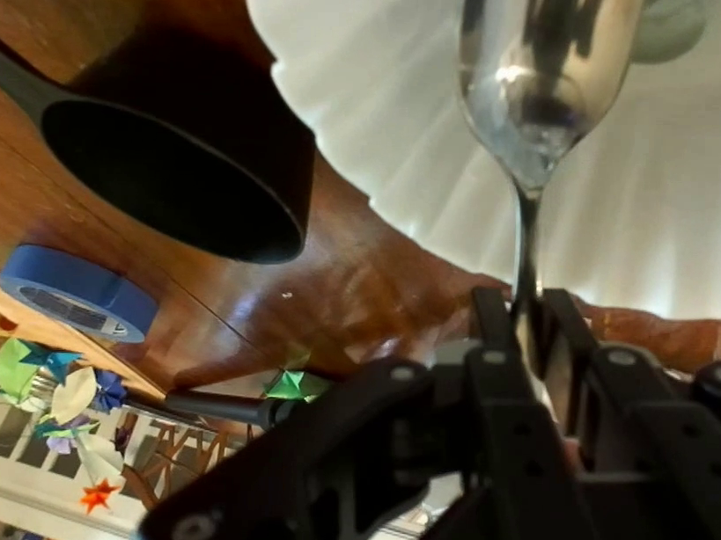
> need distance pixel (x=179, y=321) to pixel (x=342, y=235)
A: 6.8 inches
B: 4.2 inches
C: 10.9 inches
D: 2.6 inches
C
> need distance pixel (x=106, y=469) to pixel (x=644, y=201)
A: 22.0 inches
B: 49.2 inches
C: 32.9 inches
C
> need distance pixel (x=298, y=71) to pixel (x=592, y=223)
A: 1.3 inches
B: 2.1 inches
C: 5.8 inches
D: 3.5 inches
D
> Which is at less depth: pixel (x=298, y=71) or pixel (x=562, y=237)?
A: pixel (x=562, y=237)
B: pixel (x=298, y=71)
B
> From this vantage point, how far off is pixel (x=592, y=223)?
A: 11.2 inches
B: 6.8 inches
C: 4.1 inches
B
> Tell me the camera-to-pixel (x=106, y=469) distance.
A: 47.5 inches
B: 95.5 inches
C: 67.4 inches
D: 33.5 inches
D
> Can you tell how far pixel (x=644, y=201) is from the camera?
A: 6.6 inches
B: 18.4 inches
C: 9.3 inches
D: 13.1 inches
A
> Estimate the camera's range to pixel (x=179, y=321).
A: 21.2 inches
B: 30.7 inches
A
